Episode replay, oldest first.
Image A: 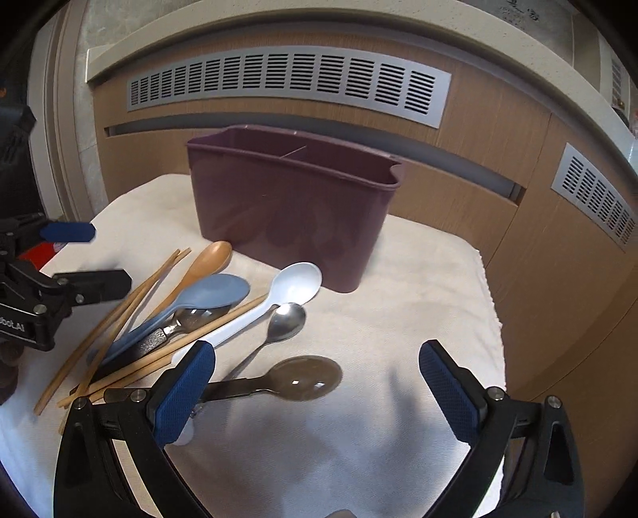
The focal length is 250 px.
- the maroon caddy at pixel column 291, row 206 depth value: 17.5 centimeters
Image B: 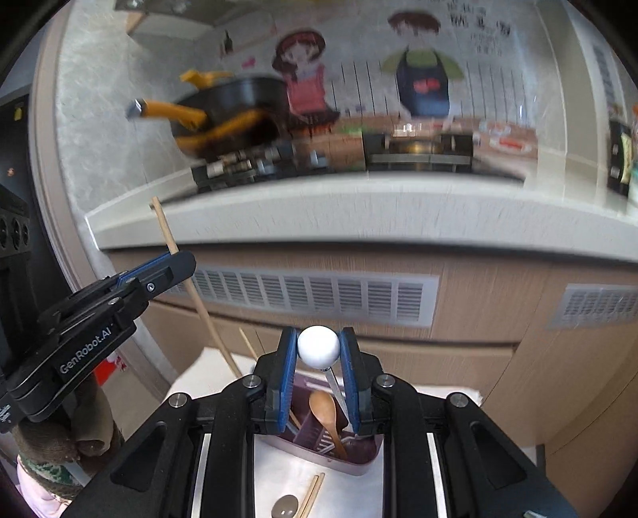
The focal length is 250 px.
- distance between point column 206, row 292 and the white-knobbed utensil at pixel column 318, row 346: 35.7 centimeters
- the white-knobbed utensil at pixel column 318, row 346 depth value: 11.0 centimeters
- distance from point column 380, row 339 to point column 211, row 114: 49.5 centimeters
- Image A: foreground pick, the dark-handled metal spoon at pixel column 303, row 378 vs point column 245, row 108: the dark-handled metal spoon at pixel column 303, row 378
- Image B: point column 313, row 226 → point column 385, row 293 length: 12.1 centimeters
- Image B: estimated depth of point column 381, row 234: 22.5 centimeters
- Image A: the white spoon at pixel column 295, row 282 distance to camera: 17.5 centimeters
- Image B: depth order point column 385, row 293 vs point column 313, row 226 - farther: point column 385, row 293
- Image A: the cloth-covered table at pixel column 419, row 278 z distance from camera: 21.5 centimeters
